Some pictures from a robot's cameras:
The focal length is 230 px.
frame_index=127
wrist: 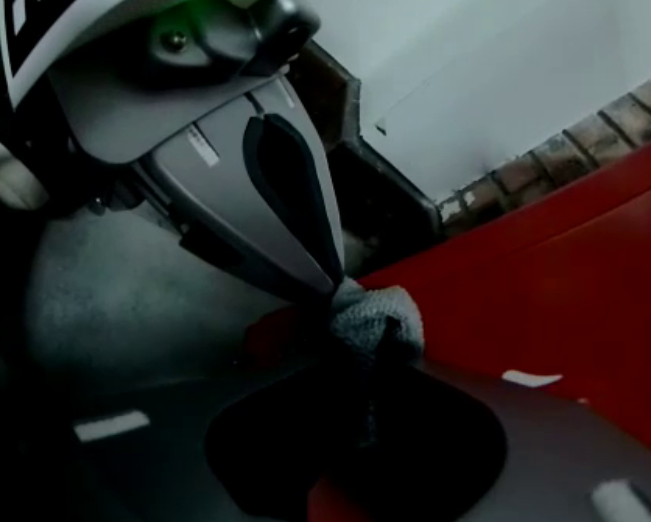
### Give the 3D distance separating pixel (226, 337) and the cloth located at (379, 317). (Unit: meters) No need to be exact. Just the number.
0.20

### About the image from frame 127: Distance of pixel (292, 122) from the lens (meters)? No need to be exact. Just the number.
0.10

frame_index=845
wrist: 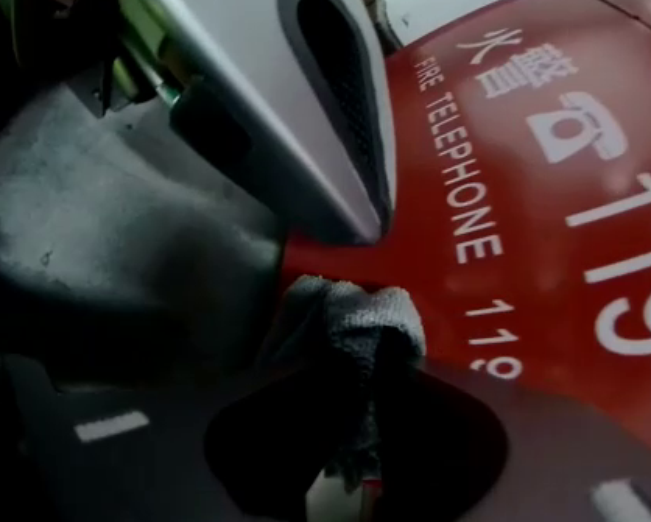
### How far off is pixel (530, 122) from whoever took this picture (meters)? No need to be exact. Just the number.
0.08

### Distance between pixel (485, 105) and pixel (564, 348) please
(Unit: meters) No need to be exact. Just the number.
0.13

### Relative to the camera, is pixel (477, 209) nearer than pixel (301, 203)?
no

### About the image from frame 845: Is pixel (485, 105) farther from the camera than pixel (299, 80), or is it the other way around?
pixel (485, 105)

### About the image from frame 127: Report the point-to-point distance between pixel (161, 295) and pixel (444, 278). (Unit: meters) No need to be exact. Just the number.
0.25

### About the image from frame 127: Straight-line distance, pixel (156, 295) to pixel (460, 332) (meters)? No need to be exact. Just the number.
0.25

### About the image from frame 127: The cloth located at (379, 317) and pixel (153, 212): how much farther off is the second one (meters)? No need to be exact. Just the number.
0.14

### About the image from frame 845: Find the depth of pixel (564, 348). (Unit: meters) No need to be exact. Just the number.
0.05

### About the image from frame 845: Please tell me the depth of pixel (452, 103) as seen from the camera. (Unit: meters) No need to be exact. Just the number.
0.12

